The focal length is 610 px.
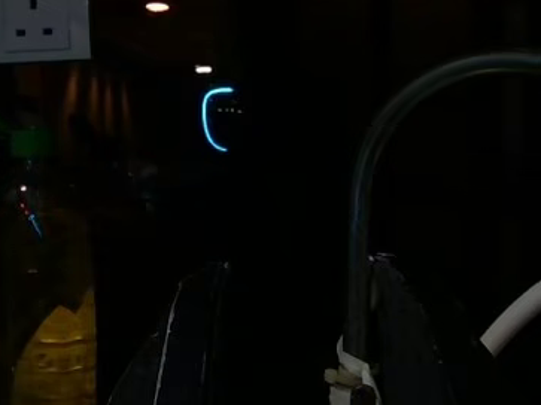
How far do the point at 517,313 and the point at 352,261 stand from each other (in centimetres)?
10.9

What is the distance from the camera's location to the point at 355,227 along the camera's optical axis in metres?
0.369

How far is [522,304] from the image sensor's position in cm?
28.8

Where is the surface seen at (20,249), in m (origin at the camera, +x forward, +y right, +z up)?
(0.385, -0.162, -0.030)

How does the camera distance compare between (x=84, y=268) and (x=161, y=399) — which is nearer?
(x=161, y=399)

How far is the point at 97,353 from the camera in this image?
0.396 m

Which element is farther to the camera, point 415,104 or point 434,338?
point 415,104

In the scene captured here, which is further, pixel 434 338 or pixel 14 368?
pixel 14 368

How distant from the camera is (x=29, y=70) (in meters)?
0.439

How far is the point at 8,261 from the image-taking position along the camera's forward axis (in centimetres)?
38.9

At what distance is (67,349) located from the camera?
15.50 inches

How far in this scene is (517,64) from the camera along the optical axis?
0.312 meters

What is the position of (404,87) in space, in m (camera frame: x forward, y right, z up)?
(0.347, 0.078, 0.067)

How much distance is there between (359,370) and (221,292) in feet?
0.989

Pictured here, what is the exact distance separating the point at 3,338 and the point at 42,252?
73 millimetres

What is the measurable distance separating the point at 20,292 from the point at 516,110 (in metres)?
0.358

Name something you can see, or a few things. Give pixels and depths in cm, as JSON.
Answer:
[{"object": "faucet", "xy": [358, 212], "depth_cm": 36.7}]

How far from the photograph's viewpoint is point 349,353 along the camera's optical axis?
381mm
